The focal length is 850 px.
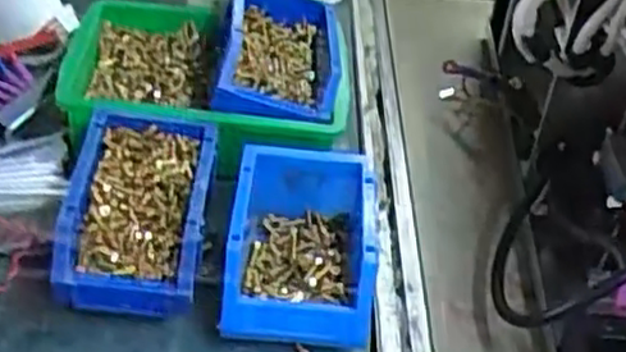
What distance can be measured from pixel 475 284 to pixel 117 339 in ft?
0.995

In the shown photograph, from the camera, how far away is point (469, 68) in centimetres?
89.3

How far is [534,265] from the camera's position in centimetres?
71.8

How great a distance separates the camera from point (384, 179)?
2.707 feet

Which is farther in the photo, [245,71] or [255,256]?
[245,71]

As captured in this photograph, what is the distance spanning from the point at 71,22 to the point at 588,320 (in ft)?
1.726

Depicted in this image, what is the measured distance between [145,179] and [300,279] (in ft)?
0.473

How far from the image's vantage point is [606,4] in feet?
2.117

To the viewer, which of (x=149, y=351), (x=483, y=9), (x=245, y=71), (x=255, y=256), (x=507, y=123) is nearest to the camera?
(x=149, y=351)

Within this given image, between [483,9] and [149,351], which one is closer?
[149,351]

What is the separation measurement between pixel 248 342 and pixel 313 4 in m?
0.352

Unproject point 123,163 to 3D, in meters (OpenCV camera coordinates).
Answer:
(-0.150, -0.010, 0.676)

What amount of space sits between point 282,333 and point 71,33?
381 millimetres

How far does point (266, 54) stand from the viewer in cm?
80.1

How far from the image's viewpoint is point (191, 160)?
0.682 metres

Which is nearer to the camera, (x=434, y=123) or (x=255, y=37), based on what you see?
(x=255, y=37)

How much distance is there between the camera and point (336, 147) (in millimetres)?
721

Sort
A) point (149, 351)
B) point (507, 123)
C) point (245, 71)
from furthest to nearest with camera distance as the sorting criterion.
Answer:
1. point (507, 123)
2. point (245, 71)
3. point (149, 351)

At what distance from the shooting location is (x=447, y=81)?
91.2 cm

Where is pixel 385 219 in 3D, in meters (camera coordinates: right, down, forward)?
(0.067, 0.040, 0.779)

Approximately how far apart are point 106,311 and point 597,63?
43.7cm

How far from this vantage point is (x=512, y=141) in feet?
2.803

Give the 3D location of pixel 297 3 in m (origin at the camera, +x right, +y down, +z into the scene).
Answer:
(-0.015, -0.164, 0.808)
